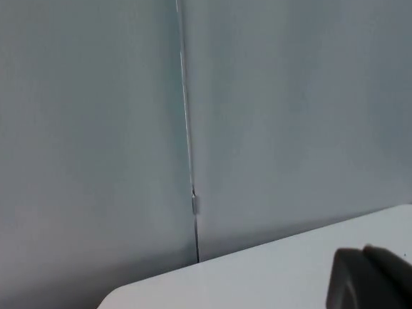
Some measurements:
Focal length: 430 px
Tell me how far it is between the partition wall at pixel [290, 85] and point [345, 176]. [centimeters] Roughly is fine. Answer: Around 19 cm.
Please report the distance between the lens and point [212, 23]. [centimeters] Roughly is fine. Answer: The depth is 46 cm.
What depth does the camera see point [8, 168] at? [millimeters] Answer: Somewhere near 487 mm.
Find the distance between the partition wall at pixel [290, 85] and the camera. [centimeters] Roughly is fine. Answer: Somewhere near 53 cm.
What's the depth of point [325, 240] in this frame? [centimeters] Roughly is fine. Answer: Depth: 64 cm.
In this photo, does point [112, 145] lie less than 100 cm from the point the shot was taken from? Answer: Yes
